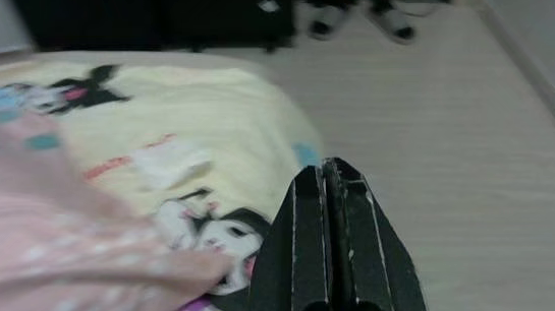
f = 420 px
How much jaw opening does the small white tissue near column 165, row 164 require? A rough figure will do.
9cm
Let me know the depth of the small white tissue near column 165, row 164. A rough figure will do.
55cm
